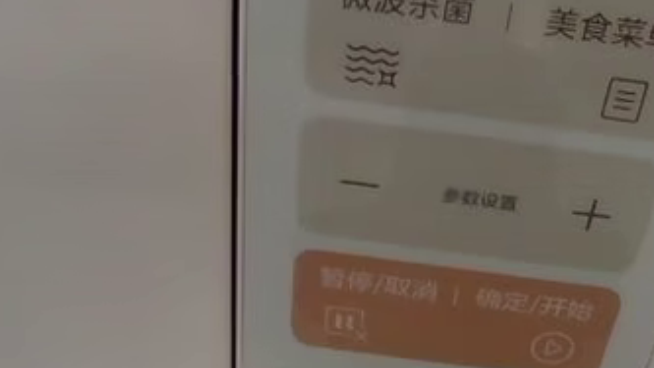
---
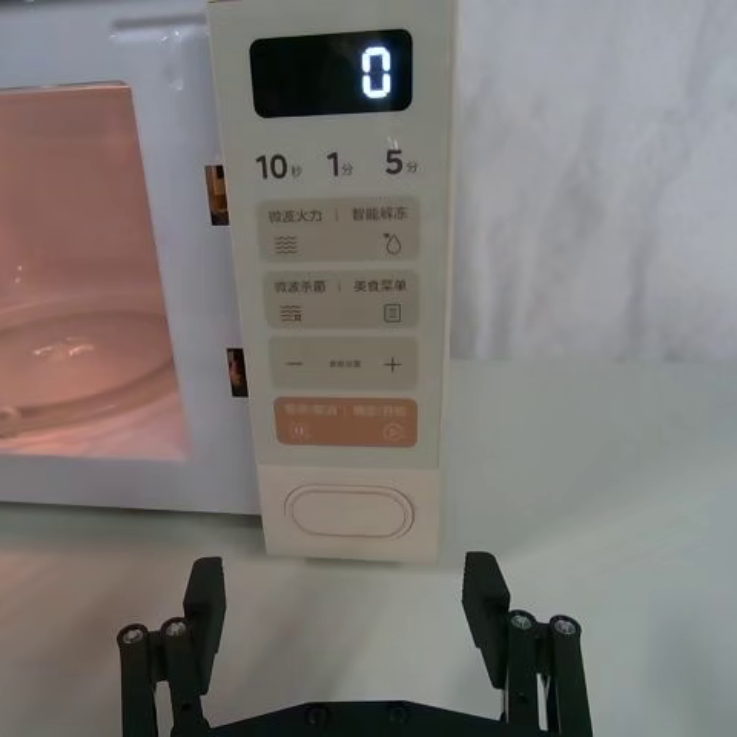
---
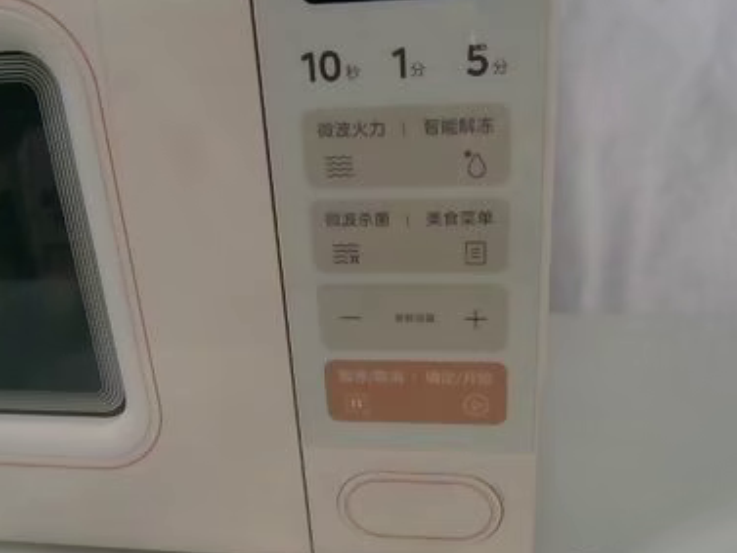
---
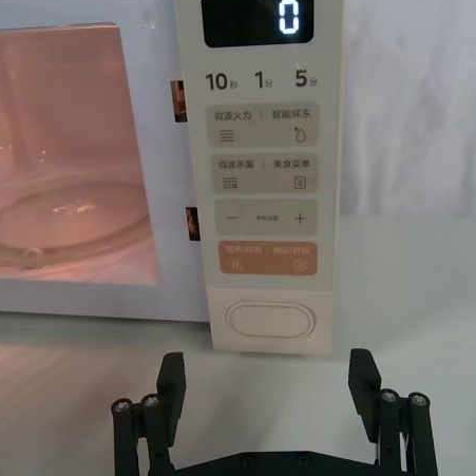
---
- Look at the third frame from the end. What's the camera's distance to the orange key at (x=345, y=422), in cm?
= 24.8
